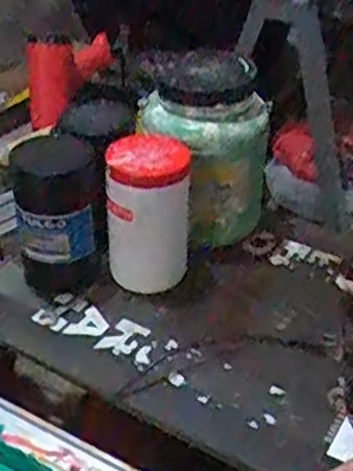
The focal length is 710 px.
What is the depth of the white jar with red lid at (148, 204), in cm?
80.7
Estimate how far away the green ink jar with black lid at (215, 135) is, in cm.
85.0
